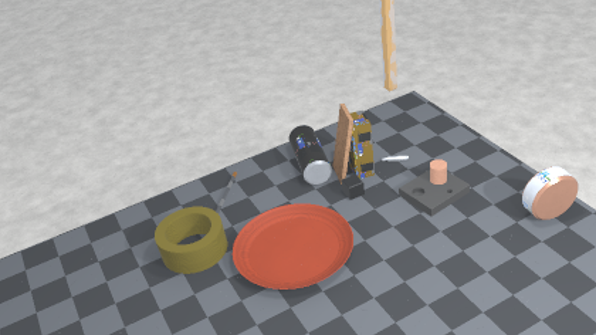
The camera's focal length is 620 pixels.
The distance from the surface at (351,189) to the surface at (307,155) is 4.3 inches.
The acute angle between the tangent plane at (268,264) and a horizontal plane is 0°.
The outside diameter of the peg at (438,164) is 1.2 inches.
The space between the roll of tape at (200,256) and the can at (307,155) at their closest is 6.9 inches.
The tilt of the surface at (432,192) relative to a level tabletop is 2°.
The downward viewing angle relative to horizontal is 36°.
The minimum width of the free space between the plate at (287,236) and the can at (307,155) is 2.4 inches.
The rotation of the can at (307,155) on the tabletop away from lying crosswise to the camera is 77°.
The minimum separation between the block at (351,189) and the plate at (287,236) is 2.0 inches.
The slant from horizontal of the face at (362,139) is 90°.
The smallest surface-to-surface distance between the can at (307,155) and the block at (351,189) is 1.4 inches.
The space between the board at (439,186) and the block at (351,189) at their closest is 2.4 inches.
